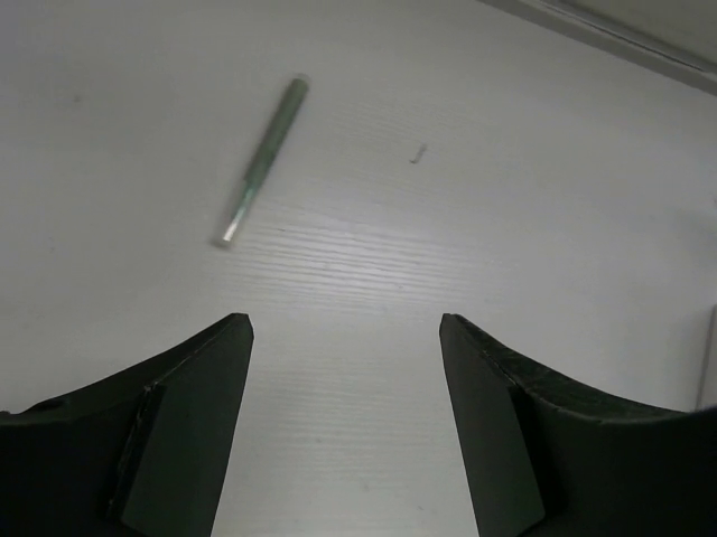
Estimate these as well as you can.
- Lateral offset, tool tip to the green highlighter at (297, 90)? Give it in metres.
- left: 0.033 metres
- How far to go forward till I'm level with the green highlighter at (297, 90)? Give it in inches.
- 7.0 inches
